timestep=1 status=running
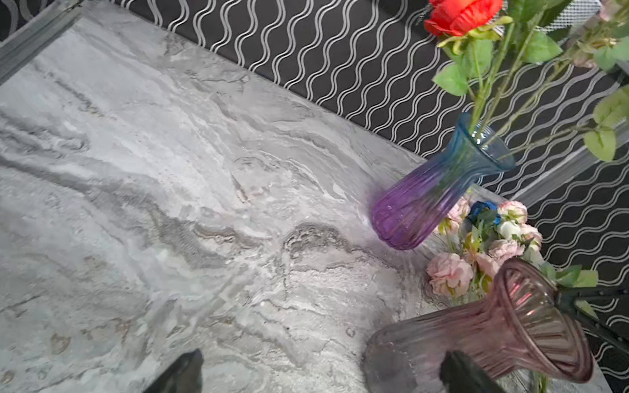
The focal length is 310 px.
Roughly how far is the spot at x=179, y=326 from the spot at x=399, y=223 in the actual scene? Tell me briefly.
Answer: Around 34.8 cm, point to point.
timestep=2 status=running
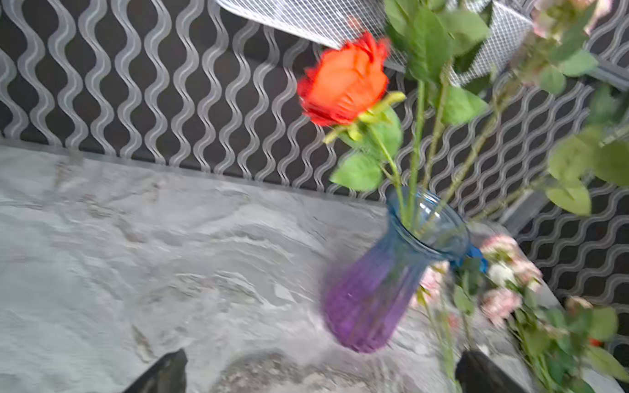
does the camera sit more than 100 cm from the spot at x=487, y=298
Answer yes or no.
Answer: No.
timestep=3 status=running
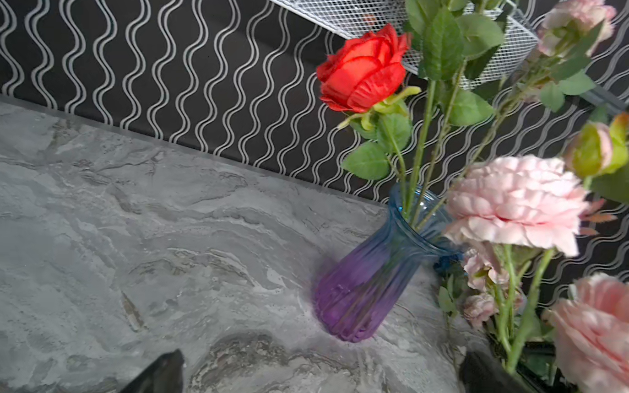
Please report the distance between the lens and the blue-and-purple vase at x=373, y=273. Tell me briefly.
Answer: 38.5 cm or so.
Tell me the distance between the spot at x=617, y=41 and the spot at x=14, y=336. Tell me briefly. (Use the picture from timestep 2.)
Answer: I get 103.2 cm.
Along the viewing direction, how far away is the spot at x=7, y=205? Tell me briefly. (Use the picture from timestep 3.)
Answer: About 39.4 cm from the camera.
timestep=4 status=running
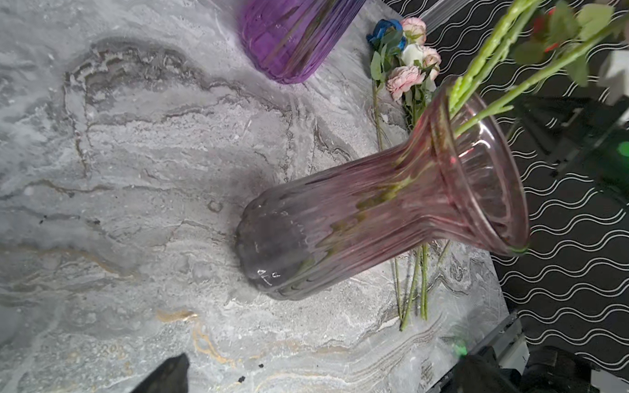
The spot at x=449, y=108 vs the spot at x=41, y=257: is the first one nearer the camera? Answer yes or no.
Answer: Yes.
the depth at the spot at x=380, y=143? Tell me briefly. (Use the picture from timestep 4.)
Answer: Looks like 50.9 cm.
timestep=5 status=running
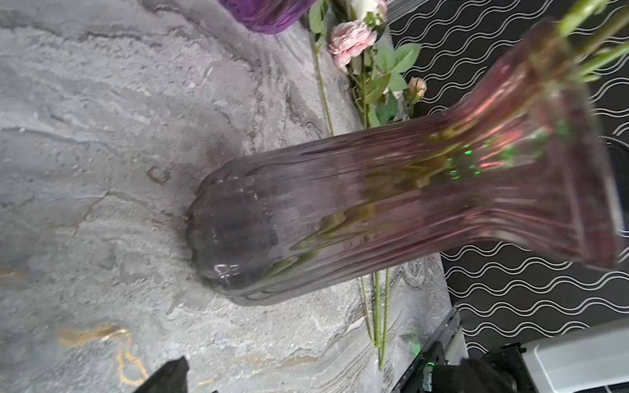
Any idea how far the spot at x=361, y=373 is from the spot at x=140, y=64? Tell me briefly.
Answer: It's about 33.6 cm.
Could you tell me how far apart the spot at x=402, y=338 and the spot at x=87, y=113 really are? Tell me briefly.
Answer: Straight line: 42.8 cm.
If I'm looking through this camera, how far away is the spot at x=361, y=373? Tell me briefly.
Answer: Estimated at 33.2 cm.
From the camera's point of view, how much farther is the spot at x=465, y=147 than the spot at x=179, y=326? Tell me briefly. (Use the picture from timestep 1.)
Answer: 8.6 cm behind.
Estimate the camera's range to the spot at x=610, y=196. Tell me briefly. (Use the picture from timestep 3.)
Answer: Roughly 26.8 cm from the viewpoint.
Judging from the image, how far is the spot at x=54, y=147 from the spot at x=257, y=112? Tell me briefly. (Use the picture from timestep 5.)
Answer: Around 16.4 cm.
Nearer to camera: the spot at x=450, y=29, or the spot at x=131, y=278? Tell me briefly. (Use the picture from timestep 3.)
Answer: Going with the spot at x=450, y=29.
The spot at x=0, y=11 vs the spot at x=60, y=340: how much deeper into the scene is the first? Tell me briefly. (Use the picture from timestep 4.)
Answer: 3.5 cm farther.
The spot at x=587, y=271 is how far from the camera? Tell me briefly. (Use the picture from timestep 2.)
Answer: The depth is 66.6 cm.
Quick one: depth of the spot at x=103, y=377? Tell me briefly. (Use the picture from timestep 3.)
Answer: Roughly 31.4 cm.
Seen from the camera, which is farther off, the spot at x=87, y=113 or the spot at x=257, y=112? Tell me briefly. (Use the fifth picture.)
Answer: The spot at x=257, y=112 is the farther one.
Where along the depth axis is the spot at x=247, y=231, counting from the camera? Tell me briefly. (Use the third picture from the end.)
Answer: Looks like 52.0 cm.
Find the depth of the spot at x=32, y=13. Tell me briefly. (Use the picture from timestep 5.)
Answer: Roughly 17.0 cm.
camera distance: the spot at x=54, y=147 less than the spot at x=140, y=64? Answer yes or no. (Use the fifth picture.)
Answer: Yes.
